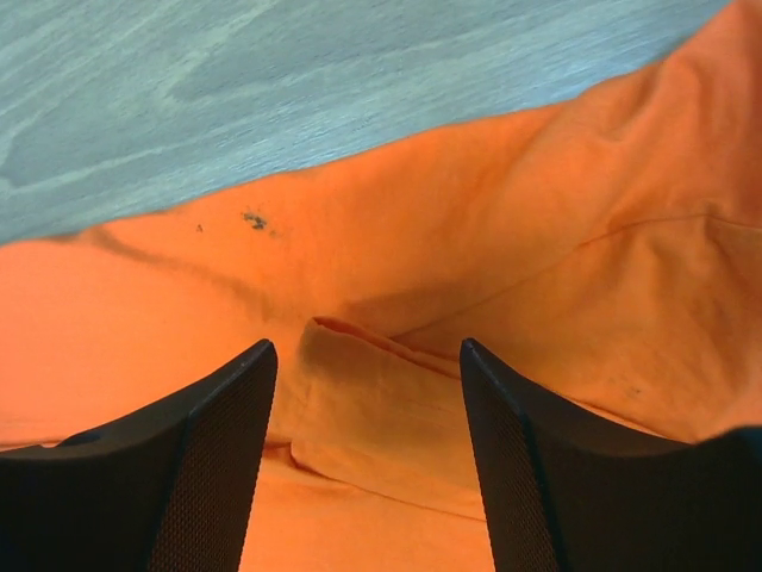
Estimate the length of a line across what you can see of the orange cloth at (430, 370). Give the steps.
Actual span ≈ 16.4 cm
Edges: (358, 157), (486, 537)
Span in pixels = sqrt((486 - 358)^2 + (537 - 157)^2) = 401 px
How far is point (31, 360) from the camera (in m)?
0.244
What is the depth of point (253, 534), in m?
0.231
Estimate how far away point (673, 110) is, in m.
0.125
